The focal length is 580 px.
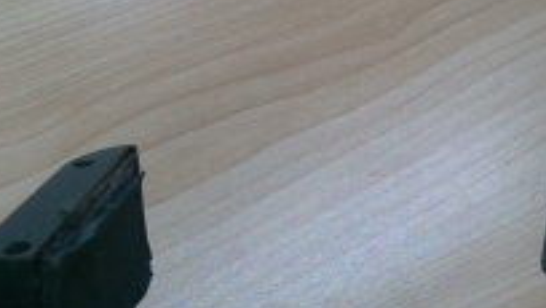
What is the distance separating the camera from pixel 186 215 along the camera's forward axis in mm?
179

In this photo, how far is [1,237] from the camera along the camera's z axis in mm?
76

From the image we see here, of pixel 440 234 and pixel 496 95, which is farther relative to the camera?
pixel 496 95

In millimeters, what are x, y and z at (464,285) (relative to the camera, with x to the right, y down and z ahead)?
(58, 40, 171)

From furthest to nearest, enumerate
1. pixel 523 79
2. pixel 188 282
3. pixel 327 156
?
pixel 523 79, pixel 327 156, pixel 188 282

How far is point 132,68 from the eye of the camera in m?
0.208

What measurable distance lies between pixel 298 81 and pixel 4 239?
14.5 centimetres

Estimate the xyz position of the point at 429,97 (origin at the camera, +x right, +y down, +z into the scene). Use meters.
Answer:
(0.057, -0.020, 0.208)

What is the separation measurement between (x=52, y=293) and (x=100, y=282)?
0.014 meters

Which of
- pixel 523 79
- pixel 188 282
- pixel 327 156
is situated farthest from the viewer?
pixel 523 79

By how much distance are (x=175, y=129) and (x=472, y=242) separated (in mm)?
103

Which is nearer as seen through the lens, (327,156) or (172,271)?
(172,271)

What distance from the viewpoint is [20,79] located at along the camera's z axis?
0.666ft

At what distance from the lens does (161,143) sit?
0.631 feet

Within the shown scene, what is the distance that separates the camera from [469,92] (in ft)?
0.691

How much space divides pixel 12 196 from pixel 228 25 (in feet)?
0.316

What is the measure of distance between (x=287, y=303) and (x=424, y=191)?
5.9 centimetres

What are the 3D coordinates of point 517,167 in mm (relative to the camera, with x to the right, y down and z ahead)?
(84, 5, 194)

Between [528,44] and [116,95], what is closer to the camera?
[116,95]

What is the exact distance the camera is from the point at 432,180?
19.0 centimetres

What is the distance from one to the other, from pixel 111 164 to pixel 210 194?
87 mm

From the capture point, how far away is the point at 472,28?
0.748 feet

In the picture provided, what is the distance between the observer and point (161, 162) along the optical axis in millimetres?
189
